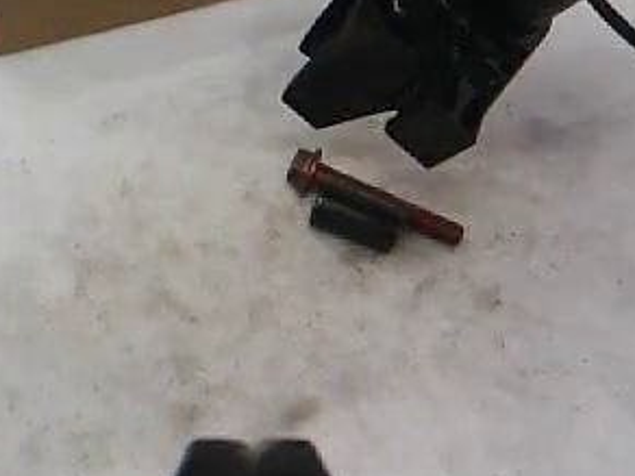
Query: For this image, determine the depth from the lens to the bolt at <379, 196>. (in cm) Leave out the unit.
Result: 42.3
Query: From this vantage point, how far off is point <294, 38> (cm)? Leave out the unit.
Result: 48.6
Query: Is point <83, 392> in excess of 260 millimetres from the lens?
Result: yes
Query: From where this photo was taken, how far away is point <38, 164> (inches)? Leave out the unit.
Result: 16.1
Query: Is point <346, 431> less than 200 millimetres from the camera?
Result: no
